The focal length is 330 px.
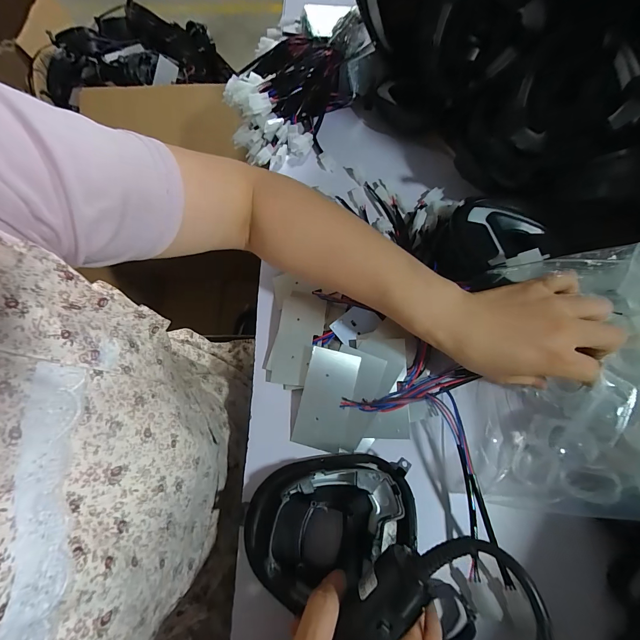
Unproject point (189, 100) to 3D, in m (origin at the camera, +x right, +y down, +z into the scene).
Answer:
(-0.331, -0.555, 0.827)

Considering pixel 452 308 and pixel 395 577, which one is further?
pixel 452 308

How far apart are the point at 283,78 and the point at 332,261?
37.6cm

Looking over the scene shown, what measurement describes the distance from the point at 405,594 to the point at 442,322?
18.7 centimetres

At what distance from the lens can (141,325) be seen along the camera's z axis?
236mm

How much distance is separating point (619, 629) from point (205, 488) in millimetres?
358

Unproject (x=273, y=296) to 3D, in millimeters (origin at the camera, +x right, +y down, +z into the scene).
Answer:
(-57, -29, 400)

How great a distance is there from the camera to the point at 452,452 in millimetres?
326

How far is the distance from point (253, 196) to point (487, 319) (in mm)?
220

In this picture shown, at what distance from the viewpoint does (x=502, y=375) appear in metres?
0.275

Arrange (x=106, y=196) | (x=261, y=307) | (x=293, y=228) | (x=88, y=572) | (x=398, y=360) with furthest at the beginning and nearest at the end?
(x=261, y=307) → (x=398, y=360) → (x=293, y=228) → (x=106, y=196) → (x=88, y=572)

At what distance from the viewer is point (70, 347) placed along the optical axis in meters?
0.183

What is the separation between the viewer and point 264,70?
1.781 ft

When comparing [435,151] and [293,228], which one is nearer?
[293,228]

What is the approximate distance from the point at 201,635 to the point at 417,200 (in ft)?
2.015

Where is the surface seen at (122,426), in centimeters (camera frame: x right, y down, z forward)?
(-12.4, 6.6, 20.5)

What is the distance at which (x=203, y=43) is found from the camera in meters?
1.070

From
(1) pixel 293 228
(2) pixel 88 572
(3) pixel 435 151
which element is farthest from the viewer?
(3) pixel 435 151

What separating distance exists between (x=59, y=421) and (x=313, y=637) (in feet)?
0.646

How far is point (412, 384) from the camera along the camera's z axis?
325mm

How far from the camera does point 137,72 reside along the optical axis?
84.8 cm

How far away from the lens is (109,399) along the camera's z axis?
0.201 meters

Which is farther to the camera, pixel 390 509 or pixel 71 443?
pixel 390 509
